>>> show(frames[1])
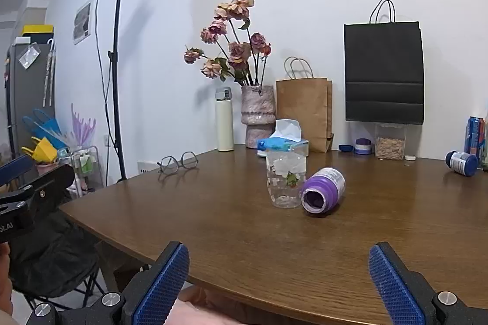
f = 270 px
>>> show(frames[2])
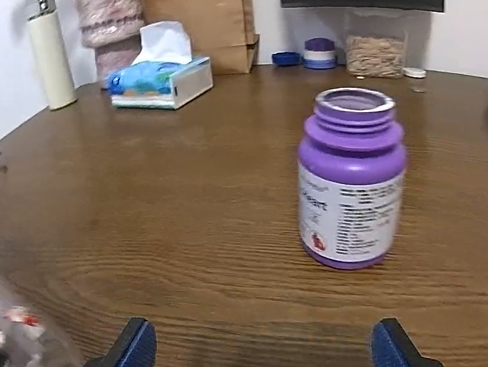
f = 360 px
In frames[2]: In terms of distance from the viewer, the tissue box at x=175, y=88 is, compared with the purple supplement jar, farther.
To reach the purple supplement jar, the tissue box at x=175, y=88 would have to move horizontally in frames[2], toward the right.
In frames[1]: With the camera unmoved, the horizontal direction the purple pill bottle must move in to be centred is left.
